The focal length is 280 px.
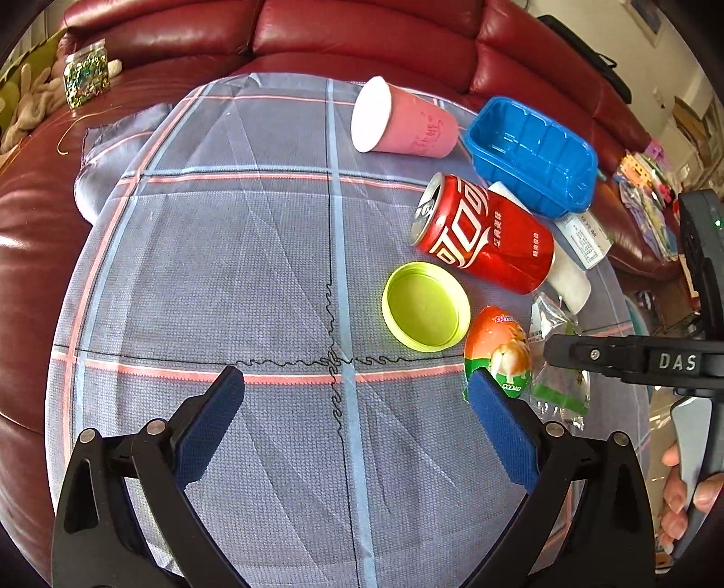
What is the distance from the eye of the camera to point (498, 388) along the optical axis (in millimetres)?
90

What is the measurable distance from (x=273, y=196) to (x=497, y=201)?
0.515 feet

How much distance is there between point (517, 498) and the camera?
12.1cm

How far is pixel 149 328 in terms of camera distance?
12.6 cm

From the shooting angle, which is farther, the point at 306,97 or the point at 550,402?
the point at 306,97

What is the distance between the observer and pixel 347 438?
0.13 m

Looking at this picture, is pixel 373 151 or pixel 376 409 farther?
pixel 373 151

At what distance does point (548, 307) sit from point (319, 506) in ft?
0.63

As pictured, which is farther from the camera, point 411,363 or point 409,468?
point 411,363

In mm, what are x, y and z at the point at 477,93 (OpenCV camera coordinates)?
(431, -702, 712)

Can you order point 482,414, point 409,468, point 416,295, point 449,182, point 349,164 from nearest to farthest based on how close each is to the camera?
1. point 482,414
2. point 409,468
3. point 449,182
4. point 416,295
5. point 349,164

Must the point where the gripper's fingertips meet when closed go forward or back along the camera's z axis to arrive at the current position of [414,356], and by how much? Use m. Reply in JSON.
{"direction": "forward", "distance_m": 0.024}

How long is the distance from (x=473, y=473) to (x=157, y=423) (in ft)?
0.52

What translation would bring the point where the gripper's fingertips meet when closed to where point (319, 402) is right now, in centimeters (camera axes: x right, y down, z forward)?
(-1.7, 1.9, 0.2)

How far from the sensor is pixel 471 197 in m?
0.15

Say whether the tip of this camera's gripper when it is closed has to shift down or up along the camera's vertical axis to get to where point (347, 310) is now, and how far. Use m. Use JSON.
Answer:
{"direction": "up", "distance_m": 0.026}

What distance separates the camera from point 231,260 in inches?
6.20

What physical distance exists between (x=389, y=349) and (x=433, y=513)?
0.328 feet

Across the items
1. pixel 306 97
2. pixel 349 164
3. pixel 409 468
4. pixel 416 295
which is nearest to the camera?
pixel 409 468

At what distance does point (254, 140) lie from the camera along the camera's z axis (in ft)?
0.71

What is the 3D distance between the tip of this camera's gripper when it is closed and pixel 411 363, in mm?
40

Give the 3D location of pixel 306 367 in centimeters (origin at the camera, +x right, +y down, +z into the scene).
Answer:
(-2.5, 3.8, 13.9)

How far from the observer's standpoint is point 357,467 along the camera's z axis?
4.71 inches

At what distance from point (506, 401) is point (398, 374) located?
0.238 feet

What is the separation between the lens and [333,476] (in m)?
0.12

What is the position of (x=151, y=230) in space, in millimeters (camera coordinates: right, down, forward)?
(-141, -45, 153)

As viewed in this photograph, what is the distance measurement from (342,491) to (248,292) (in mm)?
118
